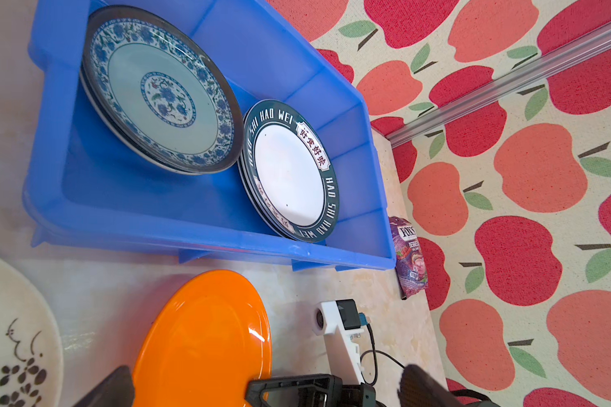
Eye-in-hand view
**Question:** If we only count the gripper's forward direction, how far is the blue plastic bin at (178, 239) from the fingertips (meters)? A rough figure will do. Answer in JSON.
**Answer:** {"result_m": 0.07}

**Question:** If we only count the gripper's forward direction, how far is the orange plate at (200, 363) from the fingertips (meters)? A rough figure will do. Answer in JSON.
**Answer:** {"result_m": 0.10}

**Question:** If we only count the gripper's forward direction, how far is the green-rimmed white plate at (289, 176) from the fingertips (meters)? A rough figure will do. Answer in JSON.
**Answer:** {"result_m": 0.30}

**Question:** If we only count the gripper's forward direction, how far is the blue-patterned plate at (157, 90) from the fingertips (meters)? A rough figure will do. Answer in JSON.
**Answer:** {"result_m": 0.21}

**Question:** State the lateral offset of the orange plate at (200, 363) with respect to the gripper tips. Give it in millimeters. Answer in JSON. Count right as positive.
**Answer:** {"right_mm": -56}

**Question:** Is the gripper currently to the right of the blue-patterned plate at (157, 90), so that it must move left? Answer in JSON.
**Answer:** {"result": true}

